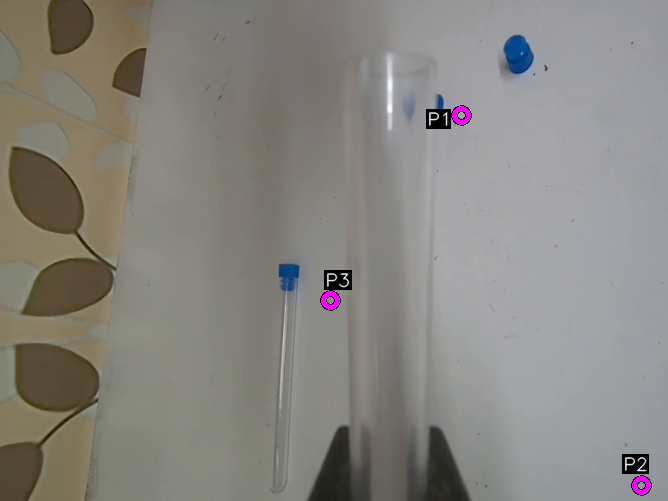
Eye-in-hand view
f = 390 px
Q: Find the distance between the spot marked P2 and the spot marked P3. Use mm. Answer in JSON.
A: {"result_mm": 214}
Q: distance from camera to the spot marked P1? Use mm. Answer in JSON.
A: {"result_mm": 258}
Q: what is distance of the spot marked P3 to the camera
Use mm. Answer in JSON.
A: {"result_mm": 308}
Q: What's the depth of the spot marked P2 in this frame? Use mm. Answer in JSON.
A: {"result_mm": 163}
